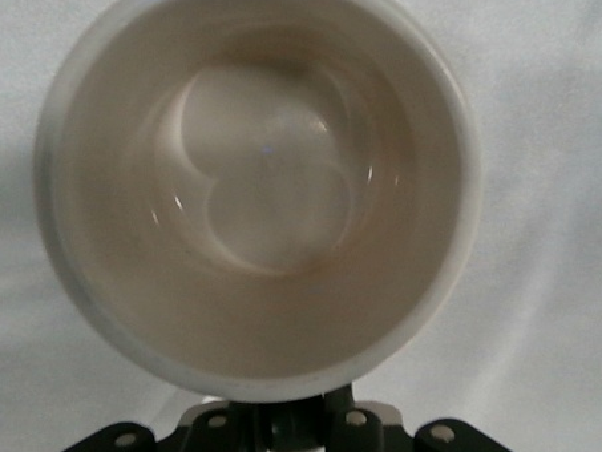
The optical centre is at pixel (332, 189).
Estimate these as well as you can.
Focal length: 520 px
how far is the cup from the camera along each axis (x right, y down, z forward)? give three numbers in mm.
-27, -13, 187
